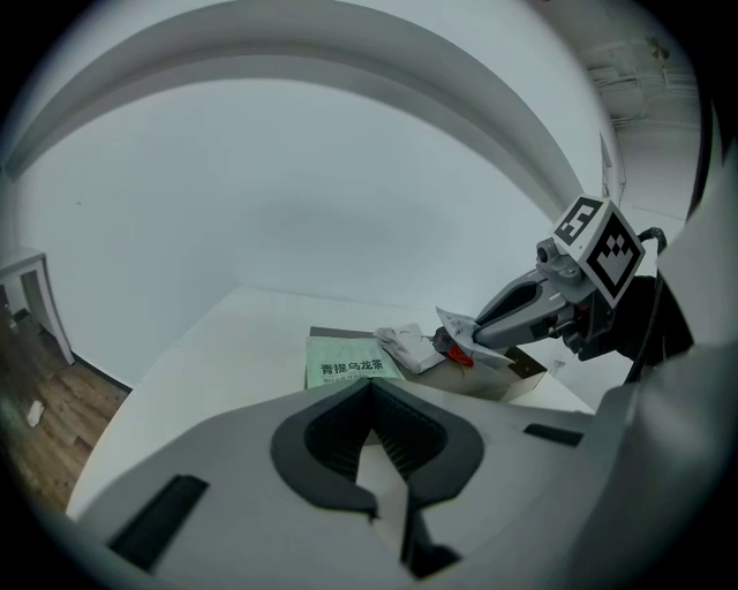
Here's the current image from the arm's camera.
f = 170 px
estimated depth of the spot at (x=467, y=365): 0.20 metres
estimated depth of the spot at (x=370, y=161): 0.37 metres
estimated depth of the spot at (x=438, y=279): 0.54 metres
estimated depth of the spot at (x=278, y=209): 0.37 metres
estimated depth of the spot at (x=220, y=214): 0.33 metres
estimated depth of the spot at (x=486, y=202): 0.48 metres
